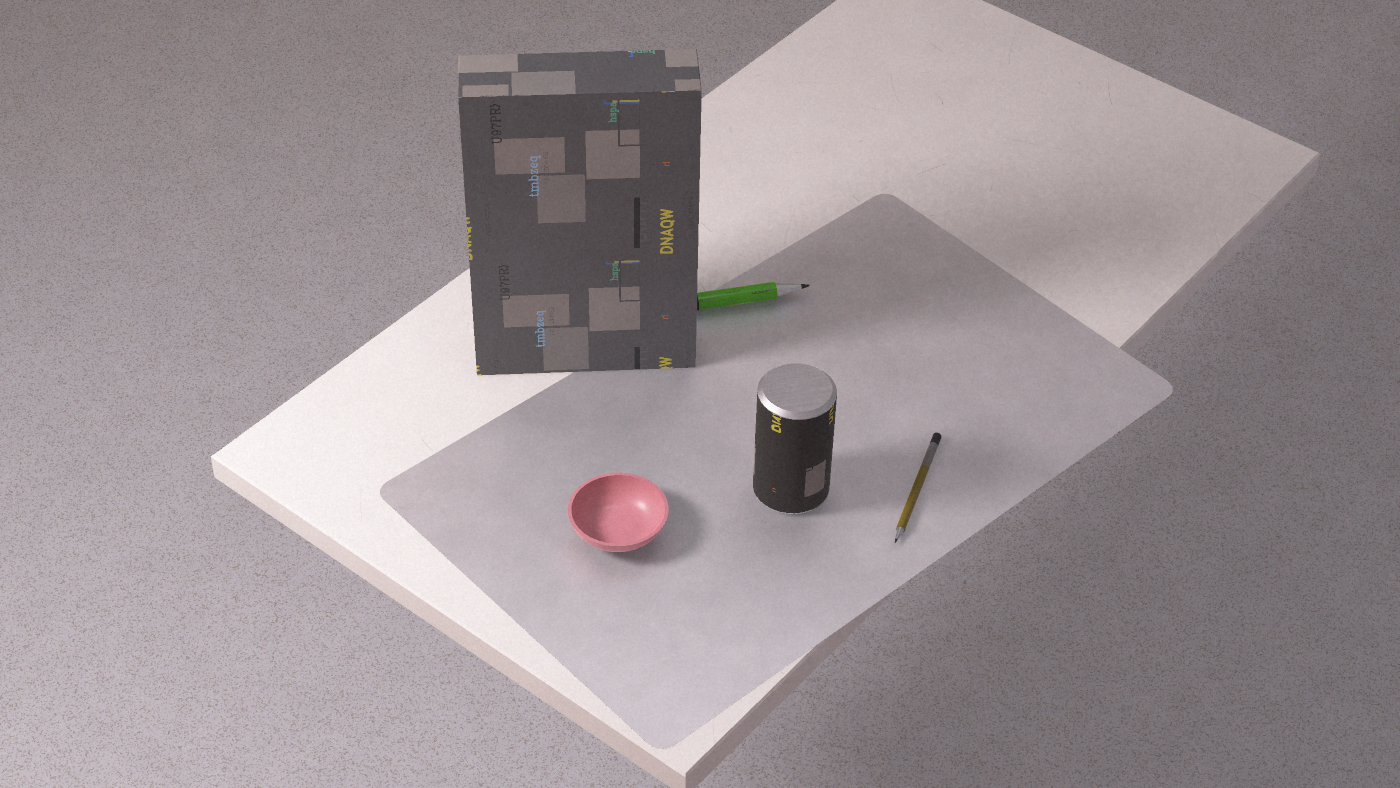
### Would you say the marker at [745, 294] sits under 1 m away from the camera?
nope

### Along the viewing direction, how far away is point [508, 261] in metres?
2.0 m

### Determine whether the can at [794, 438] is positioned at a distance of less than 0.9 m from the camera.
nope

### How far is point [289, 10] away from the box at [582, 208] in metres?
1.9 m

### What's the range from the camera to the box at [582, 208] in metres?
2.0 m

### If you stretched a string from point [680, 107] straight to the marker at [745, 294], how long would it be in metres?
0.3 m

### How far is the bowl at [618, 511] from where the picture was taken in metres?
2.0 m

